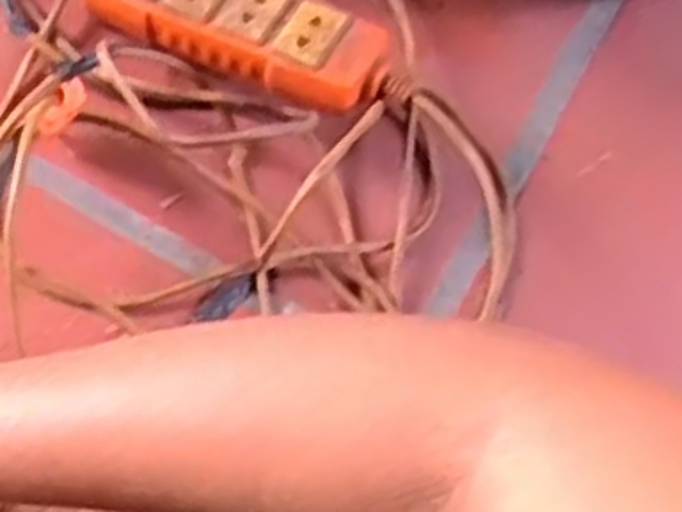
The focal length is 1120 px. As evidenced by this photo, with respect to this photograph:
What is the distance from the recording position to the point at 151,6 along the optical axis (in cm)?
70.9

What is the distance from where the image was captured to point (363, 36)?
69.9 cm

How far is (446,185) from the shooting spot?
76.6cm

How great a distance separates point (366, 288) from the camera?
724mm

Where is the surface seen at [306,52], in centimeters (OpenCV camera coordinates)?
(-2.4, -12.0, 69.8)

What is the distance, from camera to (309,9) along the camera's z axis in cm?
70.2

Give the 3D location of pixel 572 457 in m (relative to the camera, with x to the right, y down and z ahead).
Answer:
(0.050, 0.046, 0.264)

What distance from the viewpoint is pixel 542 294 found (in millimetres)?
764

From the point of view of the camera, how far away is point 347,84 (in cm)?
67.9

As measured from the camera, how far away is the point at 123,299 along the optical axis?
2.263ft

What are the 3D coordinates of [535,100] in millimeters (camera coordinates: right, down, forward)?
(121, -100, 797)

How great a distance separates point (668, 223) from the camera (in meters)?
0.798

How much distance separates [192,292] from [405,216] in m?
0.141
